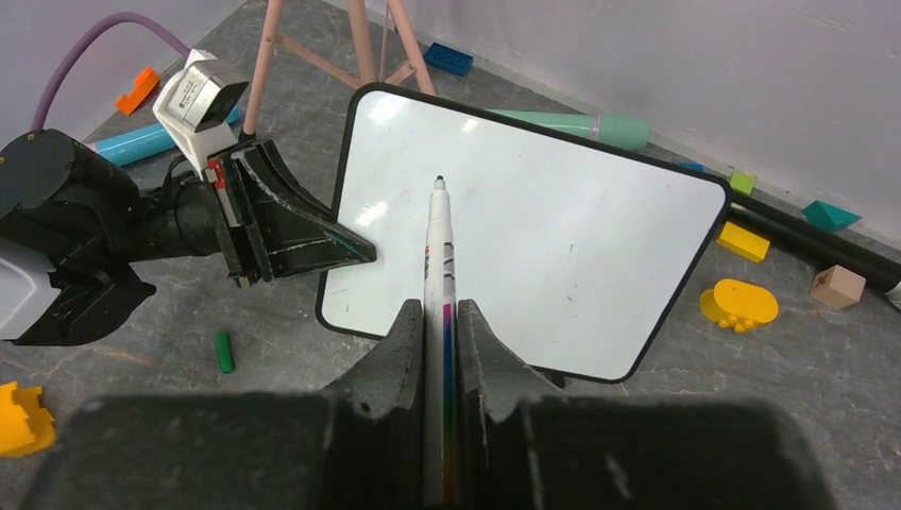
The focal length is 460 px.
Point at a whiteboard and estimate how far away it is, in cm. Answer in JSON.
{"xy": [583, 222], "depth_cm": 35.6}
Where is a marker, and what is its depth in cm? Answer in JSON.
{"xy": [439, 427], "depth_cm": 9.8}
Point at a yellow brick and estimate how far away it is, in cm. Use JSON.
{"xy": [740, 239], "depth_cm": 50.9}
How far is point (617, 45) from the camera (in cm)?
53.2
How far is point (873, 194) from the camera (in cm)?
49.8
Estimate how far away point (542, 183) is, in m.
0.343
